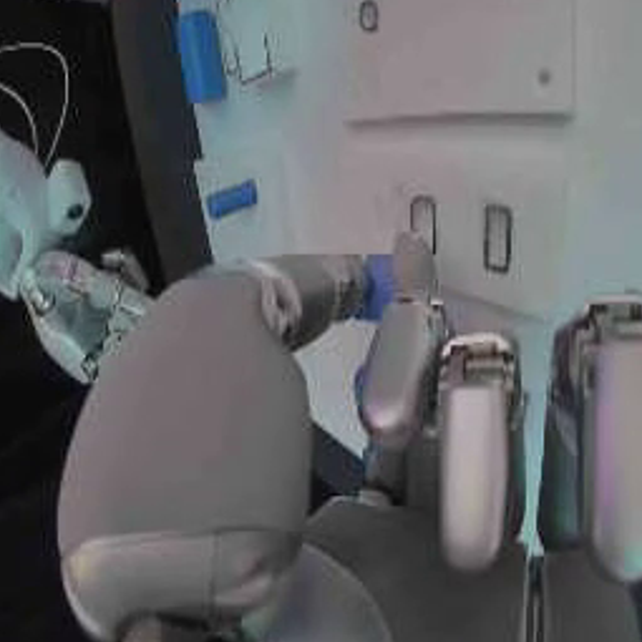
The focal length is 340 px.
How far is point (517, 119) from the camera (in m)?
0.11
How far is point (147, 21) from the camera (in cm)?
35.7
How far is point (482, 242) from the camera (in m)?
0.14
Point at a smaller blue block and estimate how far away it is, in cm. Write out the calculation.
Pixel: (202, 64)
Opposite edges: (193, 14), (207, 101)
Apparent size = √((207 − 193)² + (101 − 14)²) = 88 px
Physical size ≈ 6.0 cm
Depth = focal length × physical size / apparent size = 340 × 6.0 / 88 = 23.2 cm
